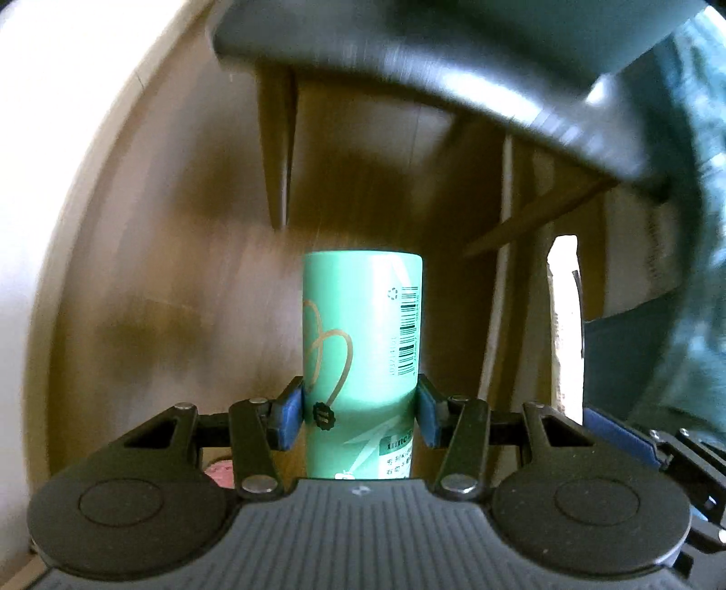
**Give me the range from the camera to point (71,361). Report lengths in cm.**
47.9

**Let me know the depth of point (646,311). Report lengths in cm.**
27.2

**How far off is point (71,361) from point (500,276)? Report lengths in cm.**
88.5

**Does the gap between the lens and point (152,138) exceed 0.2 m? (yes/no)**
yes

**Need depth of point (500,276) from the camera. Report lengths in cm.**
64.1

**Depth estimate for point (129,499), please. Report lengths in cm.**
4.4

